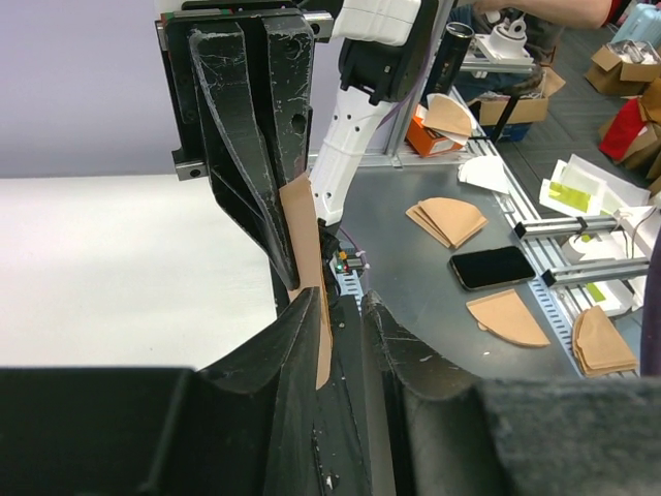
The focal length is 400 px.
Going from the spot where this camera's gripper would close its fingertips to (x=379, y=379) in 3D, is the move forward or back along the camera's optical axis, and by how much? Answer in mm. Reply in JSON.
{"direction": "back", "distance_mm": 77}

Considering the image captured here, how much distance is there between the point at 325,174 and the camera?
0.578 metres

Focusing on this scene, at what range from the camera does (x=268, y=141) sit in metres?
0.191

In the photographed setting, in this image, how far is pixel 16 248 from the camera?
0.673 metres

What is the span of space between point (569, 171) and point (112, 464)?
276.9cm

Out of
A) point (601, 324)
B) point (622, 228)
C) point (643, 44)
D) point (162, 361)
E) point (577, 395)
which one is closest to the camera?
point (577, 395)

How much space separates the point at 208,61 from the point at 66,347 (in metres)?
0.590

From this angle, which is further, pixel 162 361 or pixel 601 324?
pixel 601 324

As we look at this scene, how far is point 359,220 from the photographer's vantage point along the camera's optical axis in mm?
829

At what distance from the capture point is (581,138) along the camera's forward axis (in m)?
2.613

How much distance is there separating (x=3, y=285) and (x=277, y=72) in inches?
27.07

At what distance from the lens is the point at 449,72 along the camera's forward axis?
1024mm

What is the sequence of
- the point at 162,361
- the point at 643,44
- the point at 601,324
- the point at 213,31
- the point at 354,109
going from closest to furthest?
the point at 213,31 → the point at 354,109 → the point at 162,361 → the point at 601,324 → the point at 643,44

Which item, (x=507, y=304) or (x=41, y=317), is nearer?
(x=41, y=317)

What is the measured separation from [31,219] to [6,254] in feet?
0.260

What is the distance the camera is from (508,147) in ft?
7.956

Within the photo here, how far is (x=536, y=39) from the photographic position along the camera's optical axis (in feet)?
4.699

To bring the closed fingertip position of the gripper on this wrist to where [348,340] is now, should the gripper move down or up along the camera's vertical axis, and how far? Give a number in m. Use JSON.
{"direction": "down", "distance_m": 0.131}

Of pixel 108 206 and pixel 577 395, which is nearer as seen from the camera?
pixel 577 395

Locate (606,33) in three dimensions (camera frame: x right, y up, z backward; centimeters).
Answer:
(262.9, 208.5, -387.2)

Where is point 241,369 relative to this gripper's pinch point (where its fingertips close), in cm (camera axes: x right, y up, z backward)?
(-1.9, -0.4, 7.2)

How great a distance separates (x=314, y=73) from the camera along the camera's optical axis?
0.785 meters

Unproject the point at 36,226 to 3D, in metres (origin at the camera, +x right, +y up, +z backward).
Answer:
(-0.528, 0.038, -0.704)

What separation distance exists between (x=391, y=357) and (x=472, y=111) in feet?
7.647

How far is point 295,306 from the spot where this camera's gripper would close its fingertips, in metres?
0.029

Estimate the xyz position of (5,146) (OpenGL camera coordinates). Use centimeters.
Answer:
(-62.9, 19.5, -76.0)

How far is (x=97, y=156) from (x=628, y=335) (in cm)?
111.3
